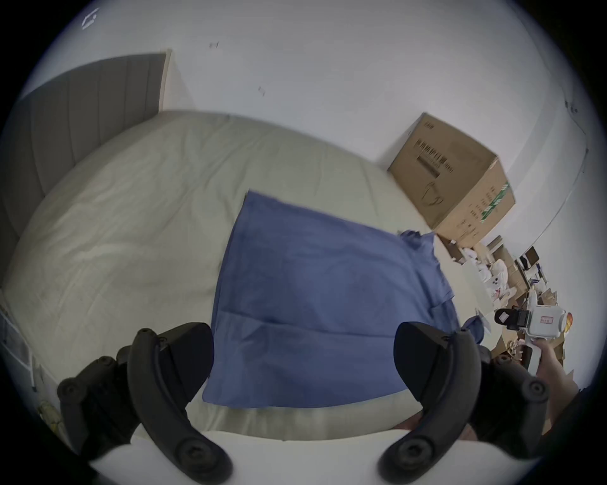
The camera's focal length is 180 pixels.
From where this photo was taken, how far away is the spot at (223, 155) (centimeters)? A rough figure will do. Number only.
45

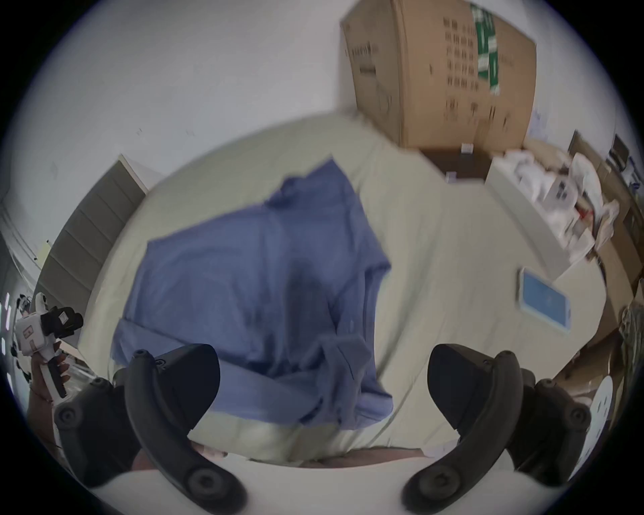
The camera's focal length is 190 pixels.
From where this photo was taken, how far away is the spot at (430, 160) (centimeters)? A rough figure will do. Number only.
40

